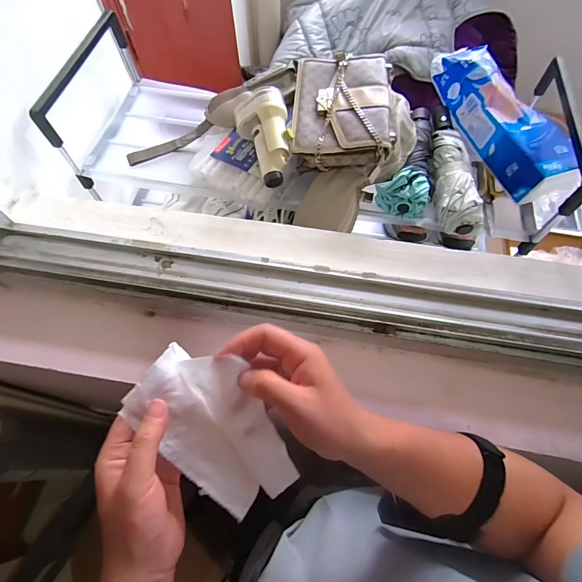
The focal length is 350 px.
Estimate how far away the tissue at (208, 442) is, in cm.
29.0
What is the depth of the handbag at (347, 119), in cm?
59.3
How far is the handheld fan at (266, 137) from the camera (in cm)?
59.3
